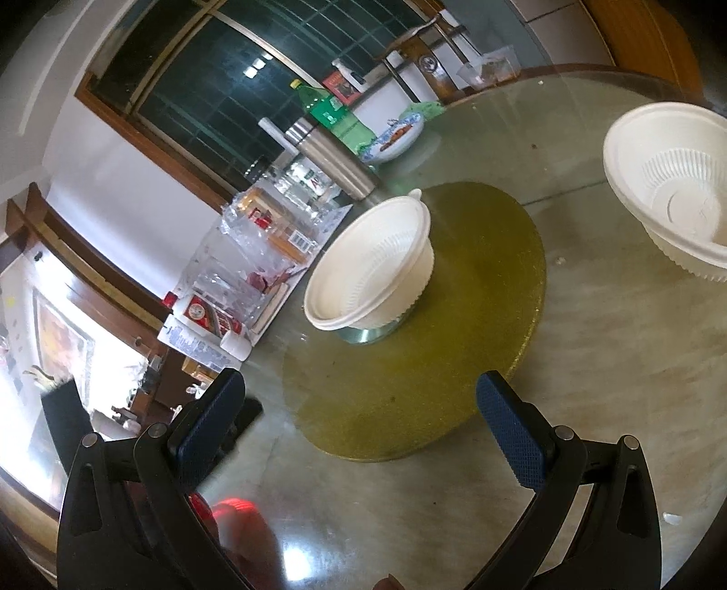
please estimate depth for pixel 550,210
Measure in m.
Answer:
Approx. 0.206m
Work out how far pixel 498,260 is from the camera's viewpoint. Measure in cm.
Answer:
Approx. 20.3cm
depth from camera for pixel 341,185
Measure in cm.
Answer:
Approx. 48.5cm
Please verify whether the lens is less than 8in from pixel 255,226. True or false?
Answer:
False
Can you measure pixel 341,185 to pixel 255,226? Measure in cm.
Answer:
Approx. 17.5cm
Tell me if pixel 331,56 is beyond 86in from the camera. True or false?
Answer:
False
